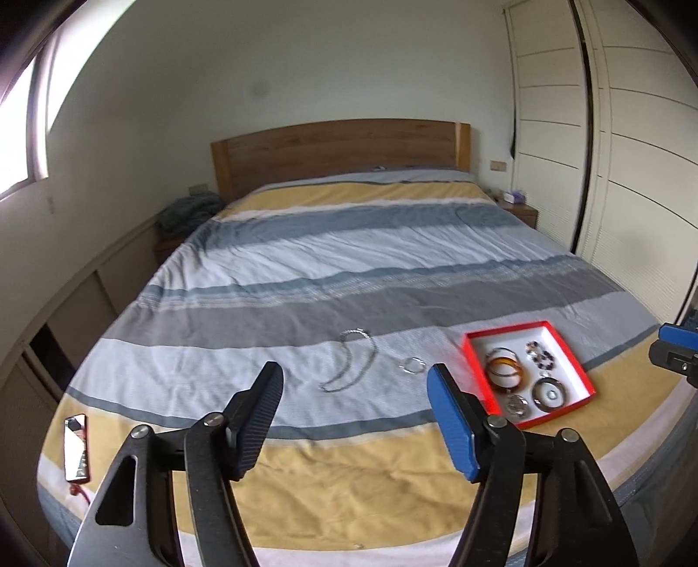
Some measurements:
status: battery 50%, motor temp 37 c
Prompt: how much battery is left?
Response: the battery is at 50%.

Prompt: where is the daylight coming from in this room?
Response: it's coming in through the window on the left.

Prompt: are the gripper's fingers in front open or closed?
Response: open, with a wide gap

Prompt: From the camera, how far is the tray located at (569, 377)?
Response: From where the picture was taken, the tray located at (569, 377) is about 37.4 centimetres away.

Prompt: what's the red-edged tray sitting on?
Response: it's sitting on the striped bedspread.

